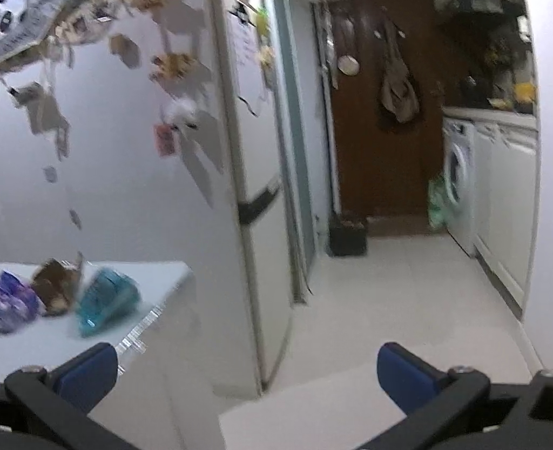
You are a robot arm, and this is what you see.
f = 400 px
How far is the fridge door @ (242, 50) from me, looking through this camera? 1.187 m, roughly.
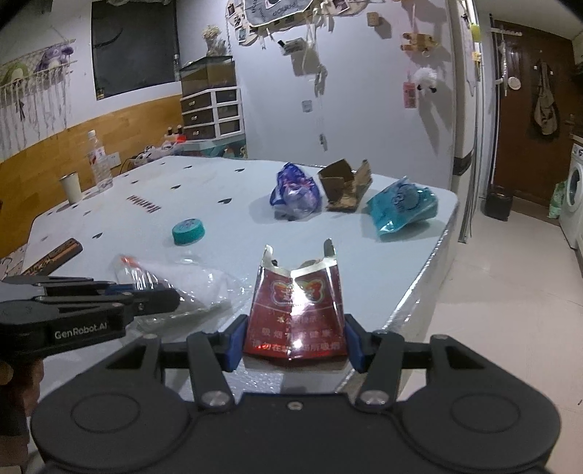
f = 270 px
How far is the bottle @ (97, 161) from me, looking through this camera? 0.699 m, roughly.
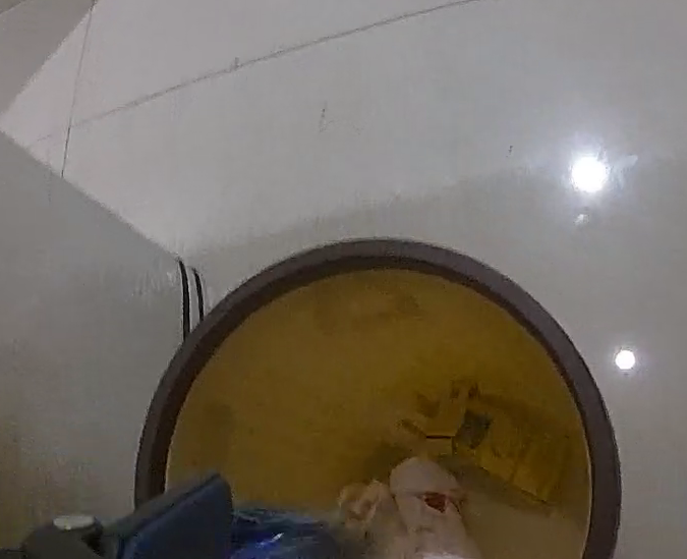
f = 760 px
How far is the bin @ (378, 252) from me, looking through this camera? 0.382 m, roughly.
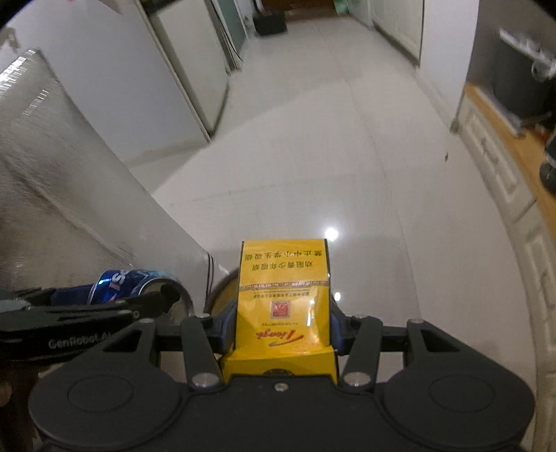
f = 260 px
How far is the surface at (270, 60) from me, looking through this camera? 1.355 m, roughly.
